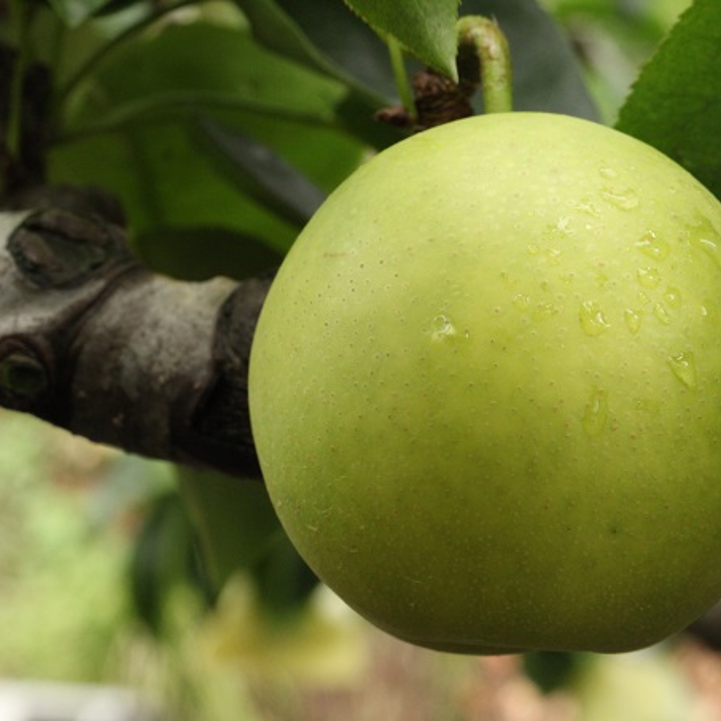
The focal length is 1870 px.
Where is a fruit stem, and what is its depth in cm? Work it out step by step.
Location: (489, 59)
Edge pixels: (473, 15), (505, 112)
Apparent span = sqrt((505 - 473)^2 + (112 - 15)^2) = 102 px
Real span ≈ 1.7 cm
Depth = focal length * real span / apparent span = 1870 * 1.7 / 102 = 31.2 cm
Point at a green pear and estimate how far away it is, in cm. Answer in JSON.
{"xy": [522, 390], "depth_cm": 26.8}
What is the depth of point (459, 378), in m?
0.27
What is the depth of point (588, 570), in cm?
27.6
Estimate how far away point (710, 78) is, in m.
0.32
